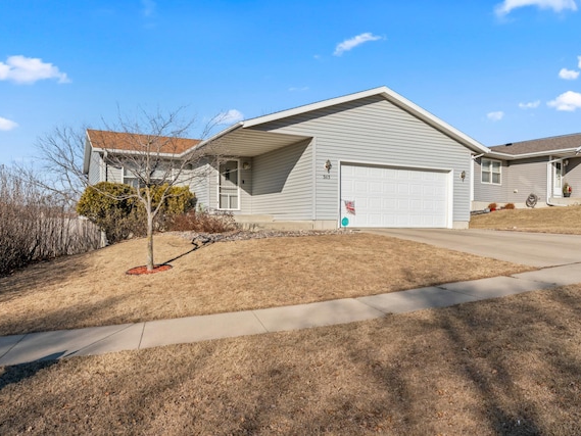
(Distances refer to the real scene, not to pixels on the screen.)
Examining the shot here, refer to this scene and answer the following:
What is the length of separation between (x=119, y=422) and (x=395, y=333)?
117 inches

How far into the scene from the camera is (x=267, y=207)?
16378 millimetres

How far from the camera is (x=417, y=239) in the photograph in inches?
452

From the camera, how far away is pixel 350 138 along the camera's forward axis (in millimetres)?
13992

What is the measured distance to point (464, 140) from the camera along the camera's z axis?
15935mm

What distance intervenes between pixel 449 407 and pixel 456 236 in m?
10.4

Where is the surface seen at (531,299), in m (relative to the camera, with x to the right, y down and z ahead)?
(3.41, 1.15, 5.71)

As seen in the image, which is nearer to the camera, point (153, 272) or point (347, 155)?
point (153, 272)

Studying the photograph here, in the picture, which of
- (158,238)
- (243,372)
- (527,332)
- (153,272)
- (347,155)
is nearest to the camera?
(243,372)

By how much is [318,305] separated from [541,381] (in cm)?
304

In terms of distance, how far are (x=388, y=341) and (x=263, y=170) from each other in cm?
1294

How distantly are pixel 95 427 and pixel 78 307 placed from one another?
3600 millimetres

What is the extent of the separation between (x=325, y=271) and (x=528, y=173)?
22920 mm

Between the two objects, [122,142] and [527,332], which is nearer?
[527,332]

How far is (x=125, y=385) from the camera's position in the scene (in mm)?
3529

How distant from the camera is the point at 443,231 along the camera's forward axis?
14.4 metres

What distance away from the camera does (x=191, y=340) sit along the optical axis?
180 inches

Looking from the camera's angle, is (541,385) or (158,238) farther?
(158,238)

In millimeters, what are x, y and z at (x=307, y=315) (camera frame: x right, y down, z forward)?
(236, 1325, 5473)

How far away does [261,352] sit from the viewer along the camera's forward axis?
4176 mm

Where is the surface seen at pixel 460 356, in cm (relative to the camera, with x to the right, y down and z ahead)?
(165, 136, 393)

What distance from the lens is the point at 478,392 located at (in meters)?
3.27

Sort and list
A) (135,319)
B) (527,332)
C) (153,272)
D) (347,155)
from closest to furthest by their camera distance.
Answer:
(527,332) → (135,319) → (153,272) → (347,155)
